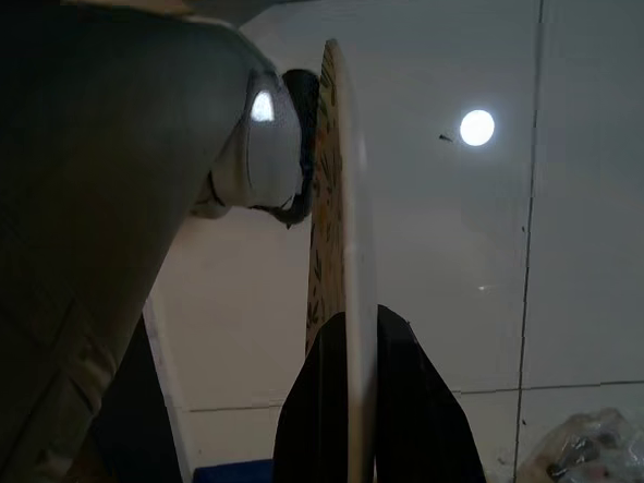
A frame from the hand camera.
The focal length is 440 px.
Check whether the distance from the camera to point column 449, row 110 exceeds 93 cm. no
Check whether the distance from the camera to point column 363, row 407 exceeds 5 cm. yes
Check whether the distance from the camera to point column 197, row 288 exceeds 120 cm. no
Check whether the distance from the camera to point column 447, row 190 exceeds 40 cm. yes
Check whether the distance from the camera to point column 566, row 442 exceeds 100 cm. no
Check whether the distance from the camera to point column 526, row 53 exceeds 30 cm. yes
